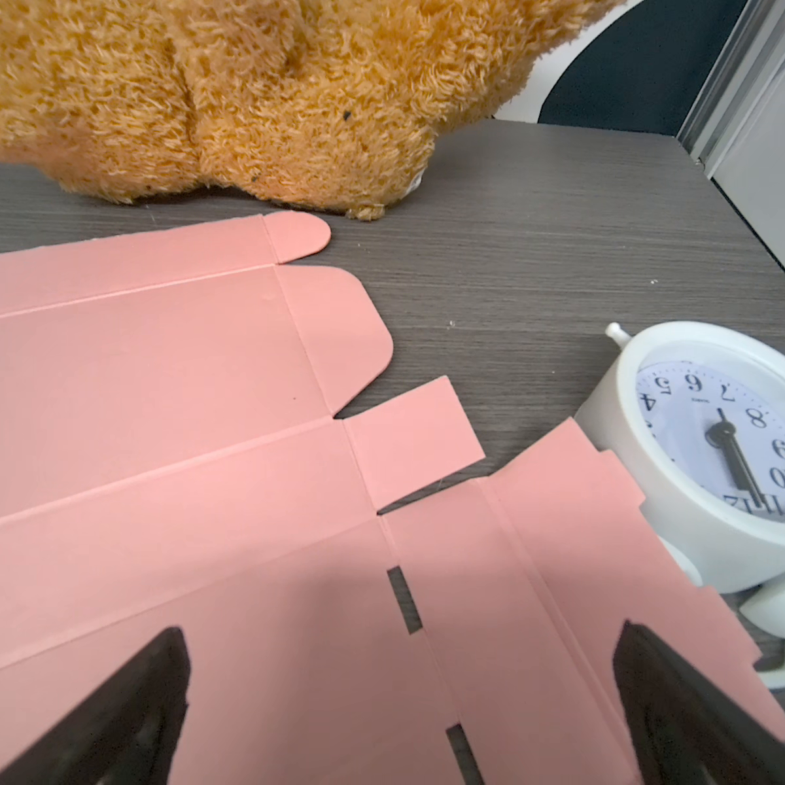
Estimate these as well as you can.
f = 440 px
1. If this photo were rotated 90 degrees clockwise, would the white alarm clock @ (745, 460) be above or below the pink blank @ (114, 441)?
below
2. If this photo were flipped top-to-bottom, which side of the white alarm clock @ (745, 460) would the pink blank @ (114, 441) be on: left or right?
left
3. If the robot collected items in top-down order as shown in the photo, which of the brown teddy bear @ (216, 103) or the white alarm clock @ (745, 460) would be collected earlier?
the brown teddy bear
